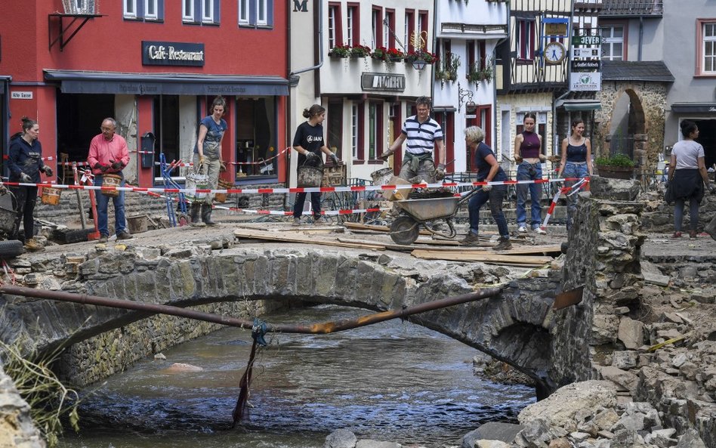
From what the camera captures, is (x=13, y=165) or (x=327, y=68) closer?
(x=13, y=165)

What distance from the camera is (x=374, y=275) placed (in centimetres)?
1443

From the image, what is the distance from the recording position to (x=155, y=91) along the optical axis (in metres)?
29.0

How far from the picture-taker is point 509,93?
4653 cm

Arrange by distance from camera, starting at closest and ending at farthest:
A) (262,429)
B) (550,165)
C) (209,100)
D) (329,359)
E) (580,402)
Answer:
(580,402), (262,429), (329,359), (209,100), (550,165)

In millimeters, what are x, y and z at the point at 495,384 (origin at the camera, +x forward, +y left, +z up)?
(19094, -1967, -2285)

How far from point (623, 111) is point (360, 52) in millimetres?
20098

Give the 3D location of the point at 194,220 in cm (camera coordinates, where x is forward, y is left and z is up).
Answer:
(1780, 218, 4)

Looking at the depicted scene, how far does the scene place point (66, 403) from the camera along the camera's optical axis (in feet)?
53.5

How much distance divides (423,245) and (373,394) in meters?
3.58

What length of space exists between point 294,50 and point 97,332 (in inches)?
749

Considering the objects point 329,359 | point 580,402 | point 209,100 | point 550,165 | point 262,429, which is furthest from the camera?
point 550,165

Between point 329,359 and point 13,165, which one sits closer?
point 13,165

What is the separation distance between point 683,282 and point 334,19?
21970mm

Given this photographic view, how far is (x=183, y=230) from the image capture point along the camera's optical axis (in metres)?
17.3

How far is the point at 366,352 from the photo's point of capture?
2194cm

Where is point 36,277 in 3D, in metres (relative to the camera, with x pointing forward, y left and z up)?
(14.81, 3.56, -0.59)

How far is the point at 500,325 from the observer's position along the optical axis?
14.0 metres

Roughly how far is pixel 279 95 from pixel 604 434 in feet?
78.1

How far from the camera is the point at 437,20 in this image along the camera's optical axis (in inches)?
1615

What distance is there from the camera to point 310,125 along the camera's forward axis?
1794cm

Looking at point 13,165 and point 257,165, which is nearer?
point 13,165

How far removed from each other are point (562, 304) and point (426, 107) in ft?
13.2
